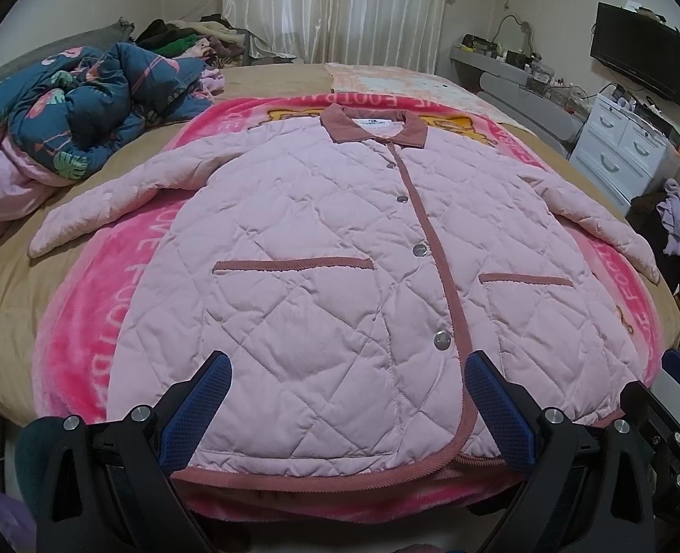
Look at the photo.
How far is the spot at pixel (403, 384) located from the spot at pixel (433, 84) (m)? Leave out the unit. 1.483
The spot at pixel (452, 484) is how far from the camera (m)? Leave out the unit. 0.180
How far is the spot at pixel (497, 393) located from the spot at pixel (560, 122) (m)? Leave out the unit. 1.892
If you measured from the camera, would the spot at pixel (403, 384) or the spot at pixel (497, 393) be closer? spot at pixel (497, 393)
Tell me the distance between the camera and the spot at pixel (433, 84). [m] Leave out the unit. 1.146
